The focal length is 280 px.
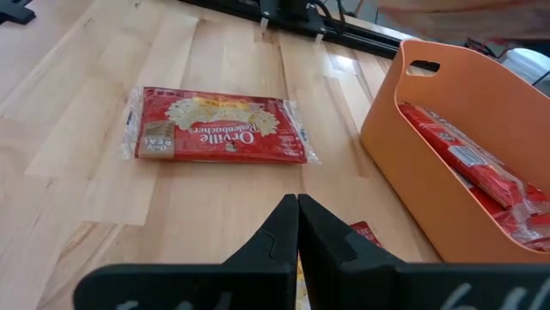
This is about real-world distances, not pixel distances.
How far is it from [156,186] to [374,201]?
213mm

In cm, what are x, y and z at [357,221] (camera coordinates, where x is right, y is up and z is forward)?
(8.1, -6.3, 26.8)

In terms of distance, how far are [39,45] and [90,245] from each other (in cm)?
24.7

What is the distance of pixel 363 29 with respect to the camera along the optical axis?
0.586m

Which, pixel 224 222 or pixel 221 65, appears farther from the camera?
pixel 221 65

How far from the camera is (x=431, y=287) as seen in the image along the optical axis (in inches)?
1.39

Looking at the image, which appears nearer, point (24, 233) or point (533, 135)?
point (24, 233)

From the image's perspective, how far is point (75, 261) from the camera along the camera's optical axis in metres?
0.175

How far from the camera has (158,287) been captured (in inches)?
1.37

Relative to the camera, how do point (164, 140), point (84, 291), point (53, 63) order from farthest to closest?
point (53, 63) > point (164, 140) > point (84, 291)

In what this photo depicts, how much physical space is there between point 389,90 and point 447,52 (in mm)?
112

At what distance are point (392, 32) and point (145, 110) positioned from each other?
626mm

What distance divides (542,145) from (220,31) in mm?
441

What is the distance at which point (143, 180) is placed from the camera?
22.7cm

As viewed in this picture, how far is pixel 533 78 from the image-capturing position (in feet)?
6.458

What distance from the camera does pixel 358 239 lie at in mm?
69

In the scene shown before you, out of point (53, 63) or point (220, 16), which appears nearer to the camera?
point (53, 63)

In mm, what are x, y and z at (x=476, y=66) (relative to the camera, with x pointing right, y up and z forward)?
(258, 114, 350)

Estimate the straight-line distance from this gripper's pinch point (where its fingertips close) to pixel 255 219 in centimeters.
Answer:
13.4

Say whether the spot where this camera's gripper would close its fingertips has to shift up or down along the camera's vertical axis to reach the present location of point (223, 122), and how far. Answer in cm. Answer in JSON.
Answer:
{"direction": "up", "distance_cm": 5.3}

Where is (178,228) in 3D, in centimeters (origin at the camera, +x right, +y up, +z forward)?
(-7.2, -5.4, 21.0)

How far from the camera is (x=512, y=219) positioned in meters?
0.247

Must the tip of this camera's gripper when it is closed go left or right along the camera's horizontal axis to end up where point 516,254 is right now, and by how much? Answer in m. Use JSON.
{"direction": "right", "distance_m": 0.173}

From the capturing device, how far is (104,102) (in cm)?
27.0

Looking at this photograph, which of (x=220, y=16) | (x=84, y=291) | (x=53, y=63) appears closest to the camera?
(x=84, y=291)

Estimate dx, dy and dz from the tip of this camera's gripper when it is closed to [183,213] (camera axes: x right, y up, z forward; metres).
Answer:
(-0.081, -0.026, 0.110)

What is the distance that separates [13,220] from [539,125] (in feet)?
1.611
